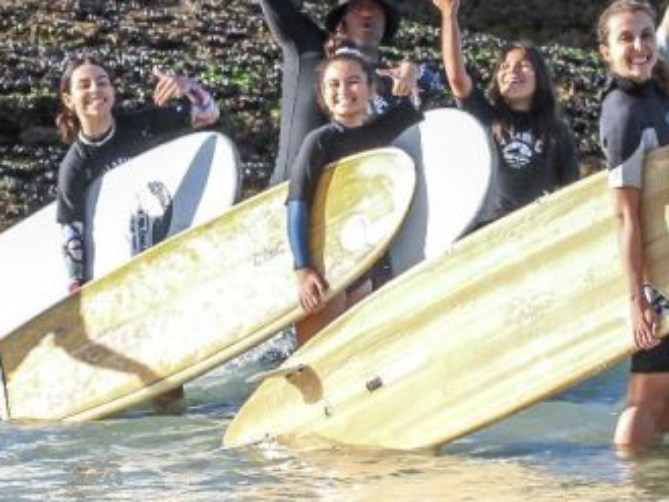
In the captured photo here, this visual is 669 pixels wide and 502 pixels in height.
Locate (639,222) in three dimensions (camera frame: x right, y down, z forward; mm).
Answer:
(923, -86, 15657)

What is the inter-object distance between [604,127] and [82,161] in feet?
12.9

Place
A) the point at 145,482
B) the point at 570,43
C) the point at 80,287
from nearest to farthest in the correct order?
the point at 145,482, the point at 80,287, the point at 570,43

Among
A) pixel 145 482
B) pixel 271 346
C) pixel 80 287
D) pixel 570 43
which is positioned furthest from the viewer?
pixel 570 43

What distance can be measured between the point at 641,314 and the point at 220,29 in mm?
20199

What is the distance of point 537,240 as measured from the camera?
16.8m

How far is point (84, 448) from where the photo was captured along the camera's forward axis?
1793 cm

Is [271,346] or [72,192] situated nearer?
[72,192]

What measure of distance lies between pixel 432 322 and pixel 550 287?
567 millimetres

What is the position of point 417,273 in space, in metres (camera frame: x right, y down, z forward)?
(0.28, 0.07, 17.20)

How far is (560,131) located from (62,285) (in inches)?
113

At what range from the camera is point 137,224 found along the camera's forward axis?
1979cm

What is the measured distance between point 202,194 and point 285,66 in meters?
1.03

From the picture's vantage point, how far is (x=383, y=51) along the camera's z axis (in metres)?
33.8

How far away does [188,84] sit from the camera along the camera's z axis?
63.3 feet

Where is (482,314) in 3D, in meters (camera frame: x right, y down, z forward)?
(0.49, 0.21, 16.95)

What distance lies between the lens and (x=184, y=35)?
35034mm

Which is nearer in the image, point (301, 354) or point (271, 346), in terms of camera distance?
point (301, 354)

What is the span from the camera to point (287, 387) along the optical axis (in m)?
17.6

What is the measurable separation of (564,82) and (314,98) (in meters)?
16.0

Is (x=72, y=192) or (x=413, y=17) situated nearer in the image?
(x=72, y=192)

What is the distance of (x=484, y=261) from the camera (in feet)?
55.8

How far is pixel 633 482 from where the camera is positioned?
15.8m
